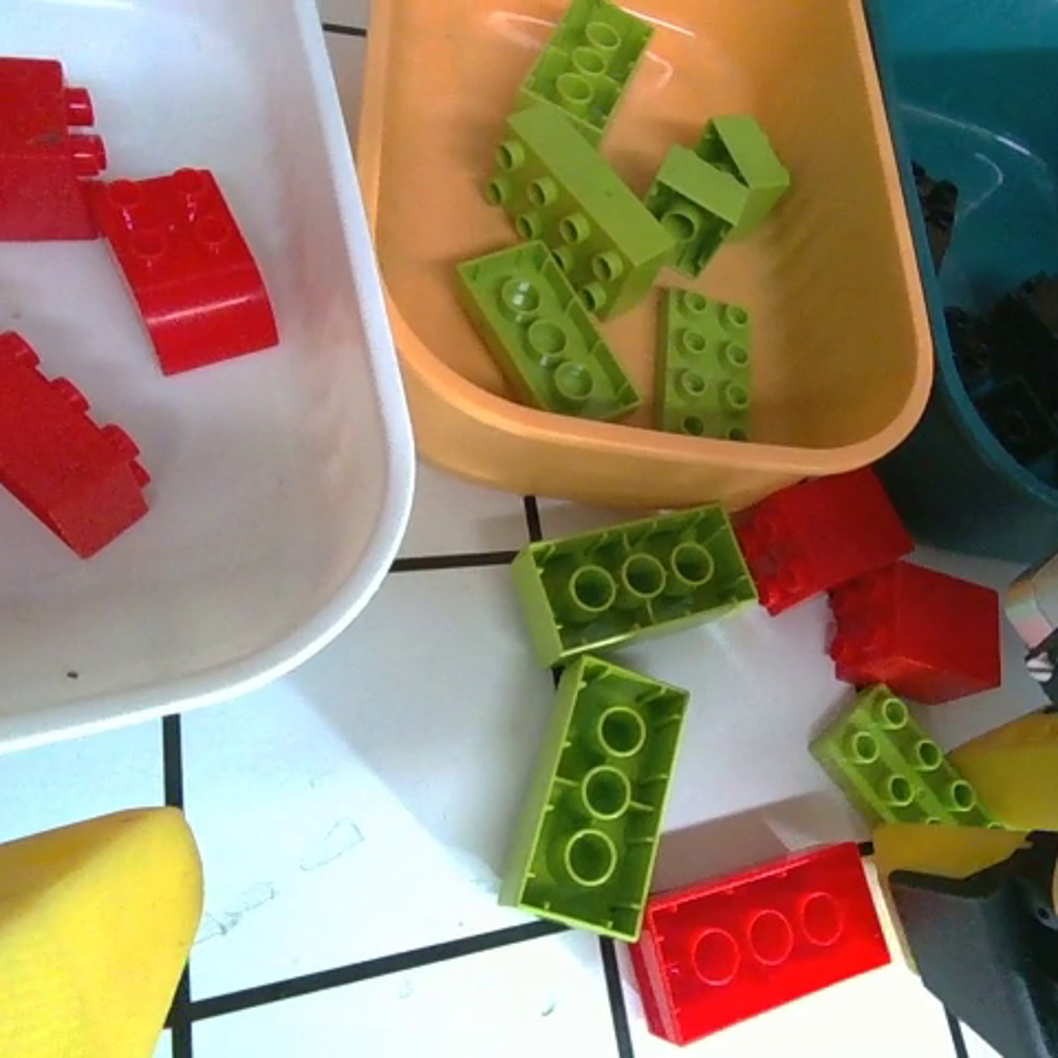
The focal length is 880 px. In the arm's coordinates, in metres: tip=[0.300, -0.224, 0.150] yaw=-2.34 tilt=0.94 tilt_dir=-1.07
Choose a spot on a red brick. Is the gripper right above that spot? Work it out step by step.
Red brick: pixel (761, 937)
Where the gripper would land: (408, 889)
Offset right in the image ≈ 0.085 m
Offset up in the image ≈ -0.011 m
Image right, in the arm's axes = (cos(yaw), sin(yaw)) = (cos(-2.34), sin(-2.34)) = (-0.696, -0.718)
Image up, in the arm's axes = (-sin(yaw), cos(yaw)) = (0.718, -0.696)
Move = offset right × image right + offset up × image up = 0.085 × (-0.696, -0.718) + (-0.011) × (0.718, -0.696) = (-0.067, -0.053) m
Goal = tip + move = (0.300, -0.224) + (-0.067, -0.053) = (0.233, -0.277) m
Distance to move = √((-0.067)² + (-0.053)²) = 0.085 m
Lined up (within 0.02 m)? 0.085 ≥ 0.02, so no
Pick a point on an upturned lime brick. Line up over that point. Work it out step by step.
Upturned lime brick: pixel (600, 794)
Where the gripper would land: (408, 889)
Offset right in the image ≈ 0.044 m
Offset up in the image ≈ 0.023 m
Image right, in the arm's axes = (cos(yaw), sin(yaw)) = (cos(-2.34), sin(-2.34)) = (-0.696, -0.718)
Image up, in the arm's axes = (-sin(yaw), cos(yaw)) = (0.718, -0.696)
Move = offset right × image right + offset up × image up = 0.044 × (-0.696, -0.718) + 0.023 × (0.718, -0.696) = (-0.014, -0.048) m
Goal = tip + move = (0.300, -0.224) + (-0.014, -0.048) = (0.286, -0.272) m
Distance to move = √((-0.014)² + (-0.048)²) = 0.050 m
Already lined up (within 0.02 m)? 0.050 ≥ 0.02, so no
